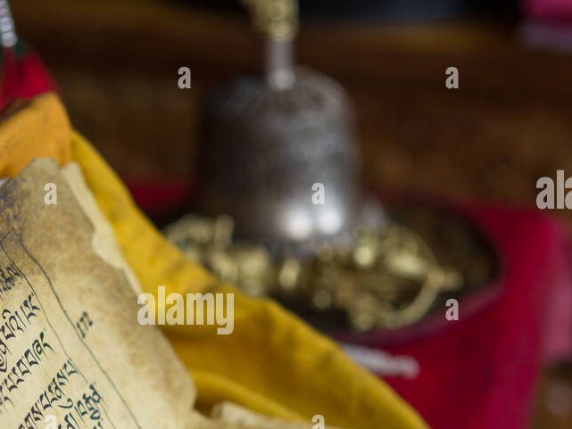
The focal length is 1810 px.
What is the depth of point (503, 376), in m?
0.679
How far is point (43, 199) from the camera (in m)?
0.539
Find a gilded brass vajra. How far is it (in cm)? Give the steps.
Position in the image: (332, 275)
Endpoints: (168, 237), (458, 287)
Span in the image = √((458 - 168)² + (287 - 237)²) = 294 px
Actual span ≈ 11.8 cm
Distance from the camera = focal length · actual span / span in the image = 1810 · 11.8 / 294 = 72.6 cm
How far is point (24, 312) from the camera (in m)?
0.512
